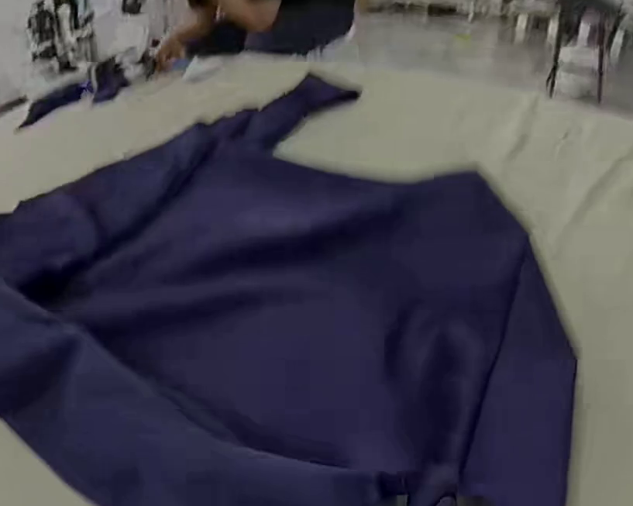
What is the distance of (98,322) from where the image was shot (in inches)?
12.07

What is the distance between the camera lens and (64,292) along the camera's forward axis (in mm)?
358

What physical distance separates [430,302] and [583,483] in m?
0.15

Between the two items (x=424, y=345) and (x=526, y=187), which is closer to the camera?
(x=424, y=345)

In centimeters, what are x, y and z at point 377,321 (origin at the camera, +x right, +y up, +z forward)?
(3.9, -4.4, 28.1)

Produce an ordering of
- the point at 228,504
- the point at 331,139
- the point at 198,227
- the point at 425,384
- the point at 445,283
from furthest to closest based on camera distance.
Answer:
1. the point at 331,139
2. the point at 198,227
3. the point at 445,283
4. the point at 425,384
5. the point at 228,504

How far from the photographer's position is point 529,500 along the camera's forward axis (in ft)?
0.52

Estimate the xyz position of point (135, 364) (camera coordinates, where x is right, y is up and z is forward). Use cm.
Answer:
(-12.4, -6.9, 27.9)

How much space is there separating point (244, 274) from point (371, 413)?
155 mm

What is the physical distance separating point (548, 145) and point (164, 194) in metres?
0.51

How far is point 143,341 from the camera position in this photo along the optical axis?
0.969 ft

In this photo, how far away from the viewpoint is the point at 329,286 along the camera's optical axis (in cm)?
31.6

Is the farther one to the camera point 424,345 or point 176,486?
point 424,345

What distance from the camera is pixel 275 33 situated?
1249mm

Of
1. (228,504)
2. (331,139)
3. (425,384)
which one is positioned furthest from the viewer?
(331,139)

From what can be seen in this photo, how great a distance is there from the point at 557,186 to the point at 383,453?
40.1cm

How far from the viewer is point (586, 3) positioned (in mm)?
2148

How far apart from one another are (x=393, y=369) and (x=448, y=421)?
54 millimetres

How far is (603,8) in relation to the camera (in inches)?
83.59

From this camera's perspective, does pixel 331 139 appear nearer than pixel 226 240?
No

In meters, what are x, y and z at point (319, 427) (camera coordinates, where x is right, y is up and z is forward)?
(-0.001, -0.093, 0.227)

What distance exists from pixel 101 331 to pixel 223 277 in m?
0.10

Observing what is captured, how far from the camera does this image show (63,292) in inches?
14.09
